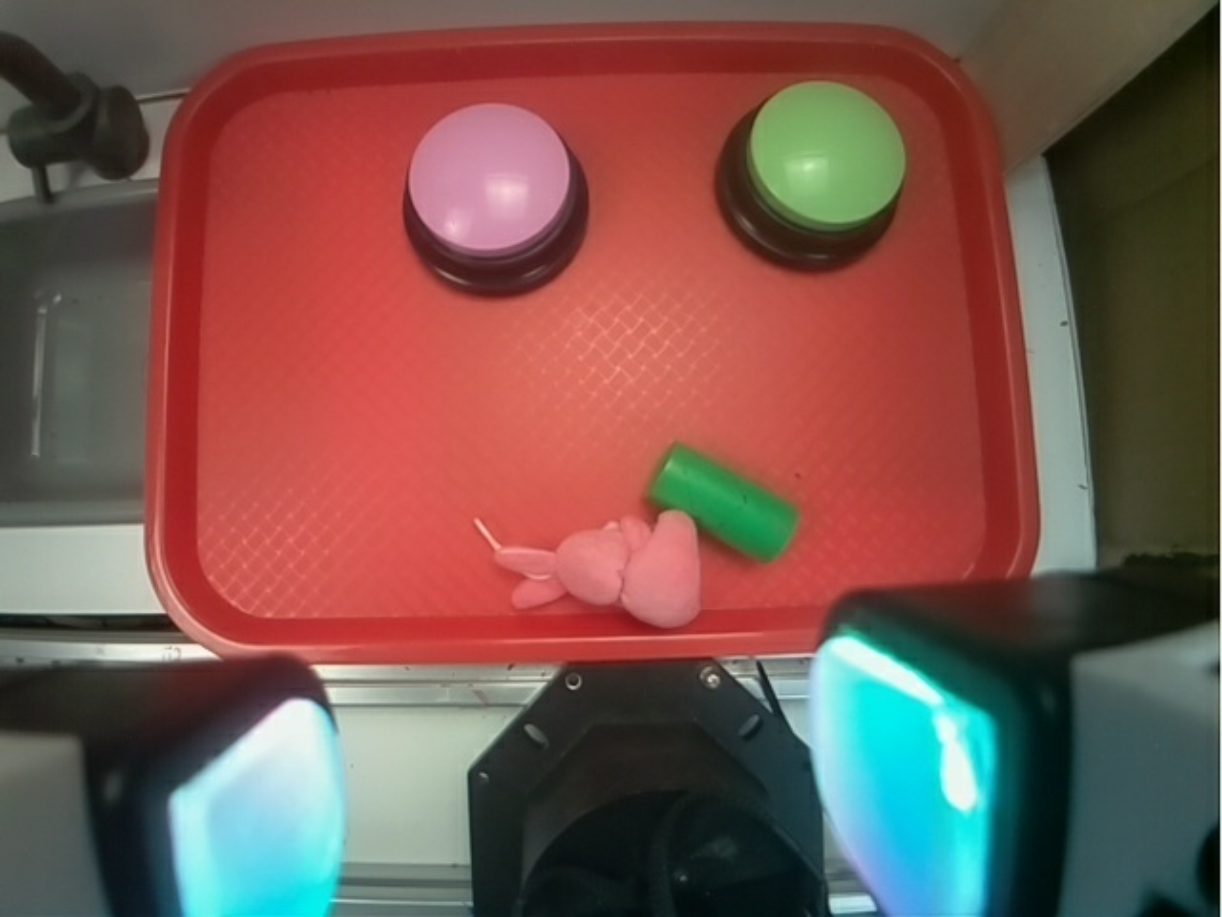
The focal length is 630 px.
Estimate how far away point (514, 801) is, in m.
0.28
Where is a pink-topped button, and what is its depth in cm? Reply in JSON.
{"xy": [493, 197], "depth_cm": 26.8}
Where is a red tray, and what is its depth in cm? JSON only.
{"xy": [266, 383], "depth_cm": 29.6}
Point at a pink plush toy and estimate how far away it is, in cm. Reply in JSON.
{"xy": [623, 566], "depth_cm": 26.6}
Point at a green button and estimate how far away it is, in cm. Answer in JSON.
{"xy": [821, 169], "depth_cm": 26.4}
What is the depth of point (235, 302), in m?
0.30
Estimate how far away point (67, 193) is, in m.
0.31
